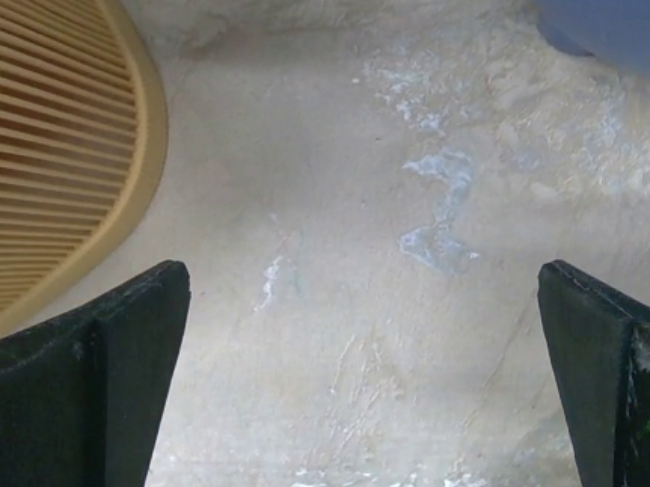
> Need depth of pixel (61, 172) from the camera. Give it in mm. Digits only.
251
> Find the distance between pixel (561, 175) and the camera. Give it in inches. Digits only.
10.6
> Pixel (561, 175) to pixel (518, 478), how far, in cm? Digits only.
14.3
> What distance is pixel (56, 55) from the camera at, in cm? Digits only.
23.8
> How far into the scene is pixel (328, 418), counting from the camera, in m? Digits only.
0.294
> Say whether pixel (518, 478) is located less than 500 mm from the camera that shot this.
Yes
